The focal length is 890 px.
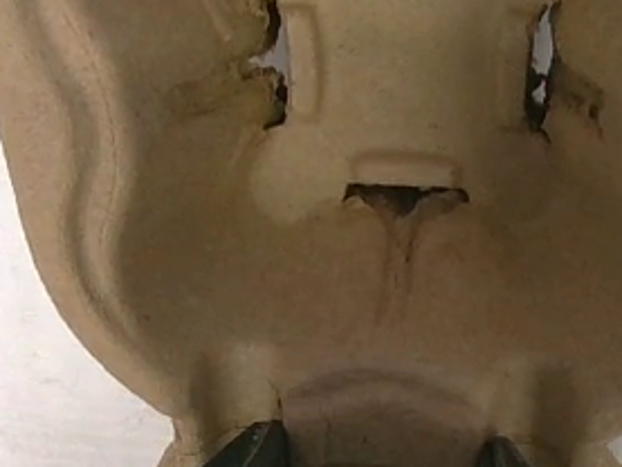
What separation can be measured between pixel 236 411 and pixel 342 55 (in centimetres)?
6.3

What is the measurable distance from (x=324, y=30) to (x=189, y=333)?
56 millimetres

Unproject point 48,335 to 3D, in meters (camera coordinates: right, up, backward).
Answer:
(-0.064, -0.026, -0.222)

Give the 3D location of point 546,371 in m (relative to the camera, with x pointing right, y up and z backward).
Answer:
(0.037, -0.022, -0.135)

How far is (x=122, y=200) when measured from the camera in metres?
0.135

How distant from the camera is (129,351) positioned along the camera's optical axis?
141mm

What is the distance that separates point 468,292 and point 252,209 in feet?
0.135

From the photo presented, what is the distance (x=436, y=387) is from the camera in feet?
0.448

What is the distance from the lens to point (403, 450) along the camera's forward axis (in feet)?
0.461

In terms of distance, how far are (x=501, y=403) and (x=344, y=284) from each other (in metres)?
0.034

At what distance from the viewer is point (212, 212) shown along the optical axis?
154mm

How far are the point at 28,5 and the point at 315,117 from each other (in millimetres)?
54

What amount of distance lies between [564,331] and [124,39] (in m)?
0.078

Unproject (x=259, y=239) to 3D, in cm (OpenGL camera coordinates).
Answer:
(-0.9, -0.1, -15.8)

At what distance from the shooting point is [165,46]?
13.8cm

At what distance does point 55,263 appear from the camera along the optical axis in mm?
137

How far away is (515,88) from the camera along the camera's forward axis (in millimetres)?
152

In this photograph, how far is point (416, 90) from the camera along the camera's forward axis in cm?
15.7
